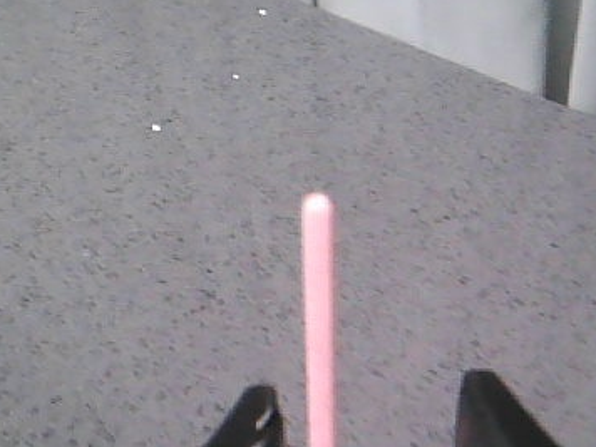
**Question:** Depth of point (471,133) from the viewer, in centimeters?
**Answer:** About 50.8 centimeters from the camera.

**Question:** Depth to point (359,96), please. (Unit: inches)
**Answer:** Close to 21.5 inches.

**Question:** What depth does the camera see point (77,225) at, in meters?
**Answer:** 0.483 meters or so.

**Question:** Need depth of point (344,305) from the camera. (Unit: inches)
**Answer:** I'd say 16.7 inches.

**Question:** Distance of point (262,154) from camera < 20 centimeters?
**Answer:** no

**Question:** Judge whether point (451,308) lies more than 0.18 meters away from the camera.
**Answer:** yes

